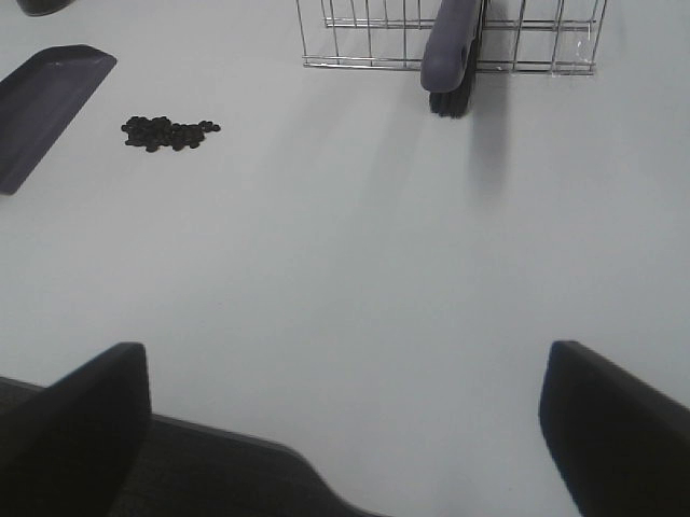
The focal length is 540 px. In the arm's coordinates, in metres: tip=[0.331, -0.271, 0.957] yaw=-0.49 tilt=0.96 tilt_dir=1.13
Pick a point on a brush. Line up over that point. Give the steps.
Brush: pixel (453, 49)
Going straight down, the gripper lands: below the picture
Gap right in the picture ≈ 0.067 m
Gap up in the picture ≈ 0.258 m
Picture right, in the arm's axes = (cos(yaw), sin(yaw)) = (cos(-0.49), sin(-0.49)) = (0.882, -0.471)
Picture up, in the arm's axes = (-sin(yaw), cos(yaw)) = (0.471, 0.882)
Move = gap right × picture right + gap up × picture up = 0.067 × (0.882, -0.471) + 0.258 × (0.471, 0.882) = (0.181, 0.196) m
New position = tip + move = (0.331, -0.271) + (0.181, 0.196) = (0.512, -0.075) m
Distance to move = √(0.181² + 0.196²) = 0.267 m
Lined up to begin with (within 0.02 m)? 0.267 ≥ 0.02, so no
